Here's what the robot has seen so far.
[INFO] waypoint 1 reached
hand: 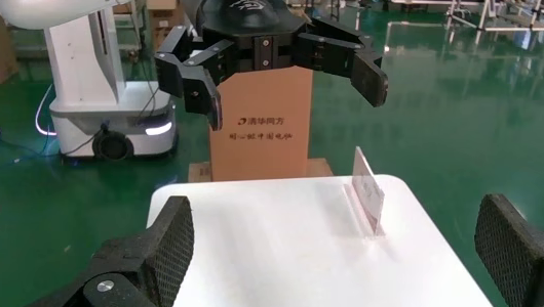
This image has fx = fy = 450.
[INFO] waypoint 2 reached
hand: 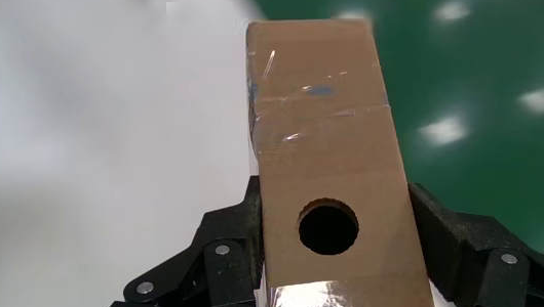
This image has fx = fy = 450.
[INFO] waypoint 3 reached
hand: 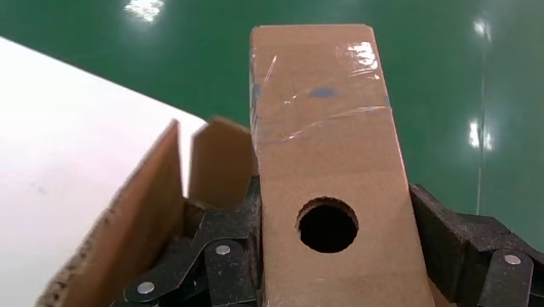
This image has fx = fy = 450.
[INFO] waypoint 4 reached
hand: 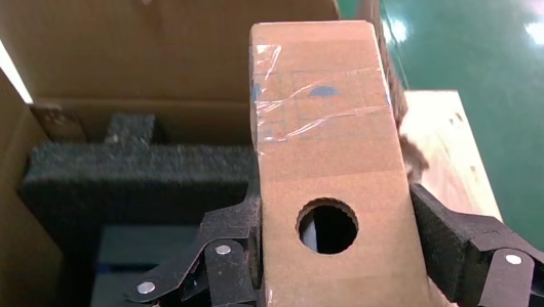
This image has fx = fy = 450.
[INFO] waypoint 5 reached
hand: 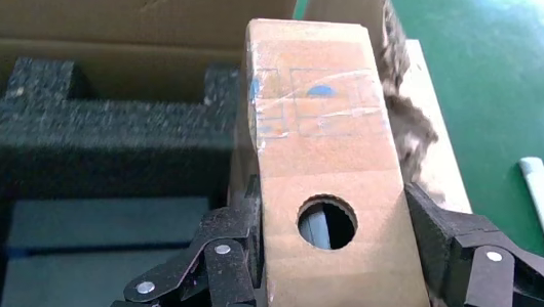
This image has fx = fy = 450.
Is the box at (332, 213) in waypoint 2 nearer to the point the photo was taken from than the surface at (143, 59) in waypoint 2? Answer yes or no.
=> yes
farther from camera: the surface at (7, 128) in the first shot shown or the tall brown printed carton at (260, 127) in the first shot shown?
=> surface at (7, 128) in the first shot shown
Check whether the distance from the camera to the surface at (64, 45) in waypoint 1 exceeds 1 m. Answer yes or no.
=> yes
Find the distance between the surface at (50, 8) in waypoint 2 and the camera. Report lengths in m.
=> 0.81
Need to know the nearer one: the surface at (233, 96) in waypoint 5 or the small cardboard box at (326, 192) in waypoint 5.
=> small cardboard box at (326, 192) in waypoint 5
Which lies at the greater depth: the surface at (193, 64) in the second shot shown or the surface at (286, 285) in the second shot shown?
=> surface at (193, 64) in the second shot shown
